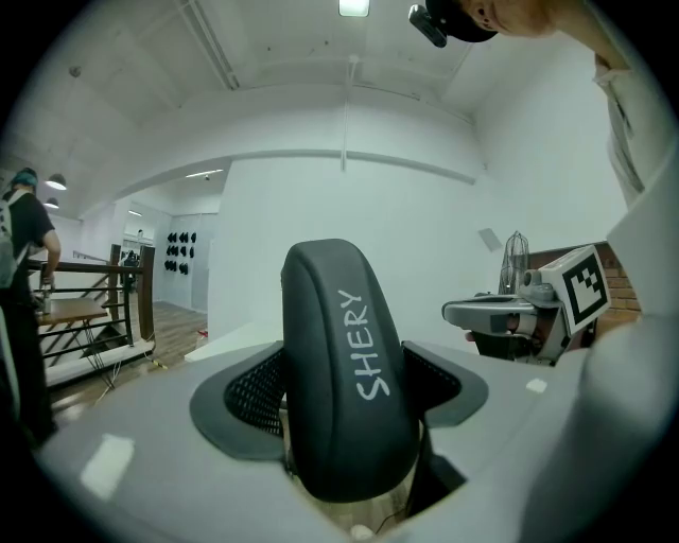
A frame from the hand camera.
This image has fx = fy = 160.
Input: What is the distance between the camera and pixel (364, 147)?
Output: 111.0 centimetres
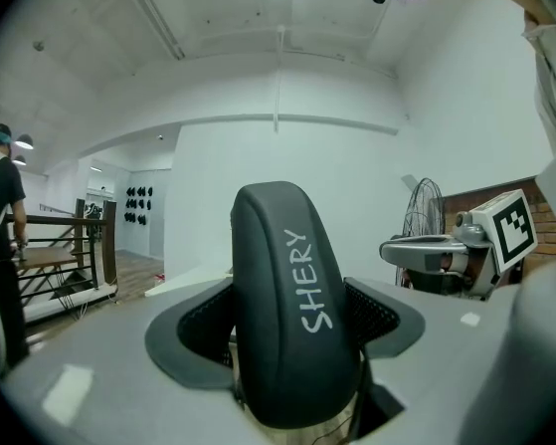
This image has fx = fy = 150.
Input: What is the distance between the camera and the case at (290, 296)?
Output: 7.4 centimetres
